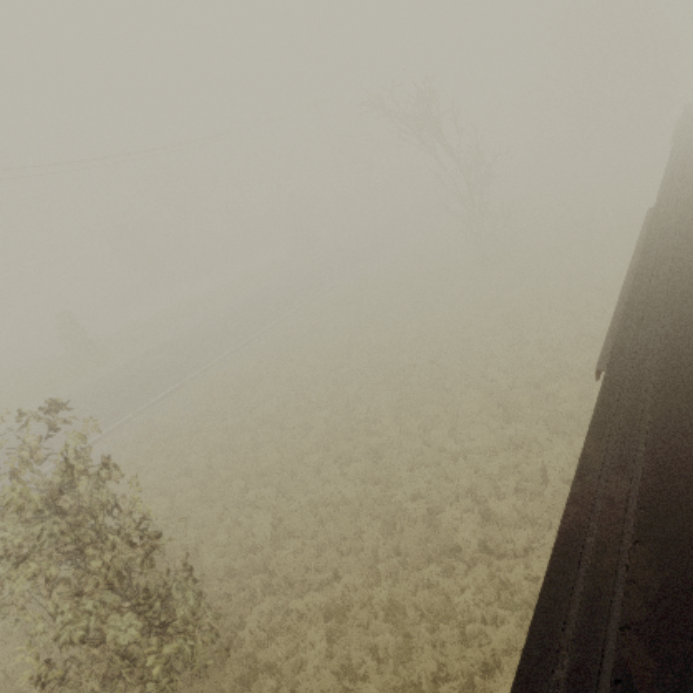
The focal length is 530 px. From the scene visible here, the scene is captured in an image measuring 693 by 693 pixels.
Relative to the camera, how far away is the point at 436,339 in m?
20.9

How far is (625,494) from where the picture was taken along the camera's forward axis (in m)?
3.71

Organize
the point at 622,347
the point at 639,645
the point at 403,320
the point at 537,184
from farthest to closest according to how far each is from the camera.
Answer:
the point at 537,184, the point at 403,320, the point at 622,347, the point at 639,645

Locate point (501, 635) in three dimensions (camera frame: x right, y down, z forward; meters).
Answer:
(2.57, 4.78, 8.31)

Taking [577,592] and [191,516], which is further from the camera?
[191,516]

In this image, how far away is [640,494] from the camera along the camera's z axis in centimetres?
364

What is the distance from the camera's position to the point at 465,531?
11193 mm

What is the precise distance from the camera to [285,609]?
10.7m

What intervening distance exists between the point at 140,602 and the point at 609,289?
20287 millimetres

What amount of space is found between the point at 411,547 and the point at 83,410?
1907 centimetres

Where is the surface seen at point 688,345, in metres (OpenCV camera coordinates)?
(3.56, -0.01, 5.23)

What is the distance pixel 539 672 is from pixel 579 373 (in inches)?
571

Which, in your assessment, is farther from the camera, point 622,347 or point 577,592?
point 622,347

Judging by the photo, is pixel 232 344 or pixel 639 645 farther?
pixel 232 344

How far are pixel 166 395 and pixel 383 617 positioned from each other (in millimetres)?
16897

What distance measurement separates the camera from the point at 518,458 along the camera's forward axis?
1285cm

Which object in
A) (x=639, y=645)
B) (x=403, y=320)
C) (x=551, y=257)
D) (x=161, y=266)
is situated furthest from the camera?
(x=161, y=266)

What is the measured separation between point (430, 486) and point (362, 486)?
1.73 m

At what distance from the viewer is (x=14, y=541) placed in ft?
23.0
